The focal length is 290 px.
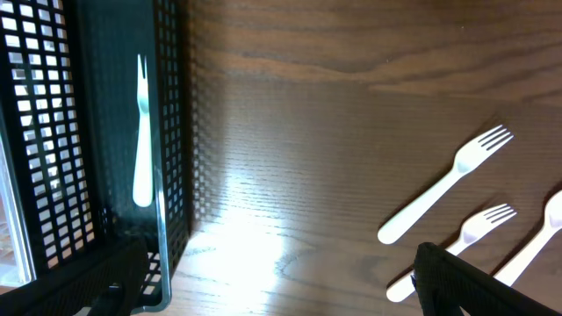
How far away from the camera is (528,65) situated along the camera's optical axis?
0.847 ft

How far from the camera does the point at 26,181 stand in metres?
0.23

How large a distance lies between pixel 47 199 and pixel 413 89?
35.3cm

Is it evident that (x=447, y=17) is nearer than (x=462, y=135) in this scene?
Yes

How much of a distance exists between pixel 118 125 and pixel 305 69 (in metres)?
0.20

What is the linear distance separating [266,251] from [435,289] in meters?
0.26

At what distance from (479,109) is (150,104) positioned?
11.57 inches

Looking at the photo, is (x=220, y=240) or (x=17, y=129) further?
(x=220, y=240)

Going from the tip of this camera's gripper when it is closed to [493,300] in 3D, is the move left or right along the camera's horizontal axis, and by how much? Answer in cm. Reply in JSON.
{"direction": "right", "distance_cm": 4.6}

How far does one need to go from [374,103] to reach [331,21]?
0.09m

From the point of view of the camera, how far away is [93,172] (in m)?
0.31

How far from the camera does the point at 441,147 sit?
283 mm

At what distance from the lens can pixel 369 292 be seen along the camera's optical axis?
13.08 inches

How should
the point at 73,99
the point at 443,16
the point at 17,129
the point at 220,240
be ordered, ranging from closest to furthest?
the point at 17,129 → the point at 443,16 → the point at 73,99 → the point at 220,240

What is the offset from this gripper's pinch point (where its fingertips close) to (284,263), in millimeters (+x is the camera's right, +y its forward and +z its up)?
(7, 236, -90)

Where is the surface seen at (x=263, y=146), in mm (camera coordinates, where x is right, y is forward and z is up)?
(-15, 297, 11)

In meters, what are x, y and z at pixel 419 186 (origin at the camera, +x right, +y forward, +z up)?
(0.147, 0.295, -0.031)

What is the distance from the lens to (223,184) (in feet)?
1.02

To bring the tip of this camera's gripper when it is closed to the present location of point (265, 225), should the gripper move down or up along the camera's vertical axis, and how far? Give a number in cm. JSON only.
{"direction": "down", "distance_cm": 4.2}

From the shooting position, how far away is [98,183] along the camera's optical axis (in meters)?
0.31

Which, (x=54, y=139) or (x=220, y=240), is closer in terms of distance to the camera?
(x=54, y=139)

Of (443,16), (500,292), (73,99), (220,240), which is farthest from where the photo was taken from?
(220,240)

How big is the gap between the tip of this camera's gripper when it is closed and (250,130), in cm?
21.0

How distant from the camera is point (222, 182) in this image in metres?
0.31

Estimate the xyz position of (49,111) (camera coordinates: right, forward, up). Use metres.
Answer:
(-0.203, 0.251, 0.041)

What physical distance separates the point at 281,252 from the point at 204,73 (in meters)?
0.21

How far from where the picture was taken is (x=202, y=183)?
1.026 feet
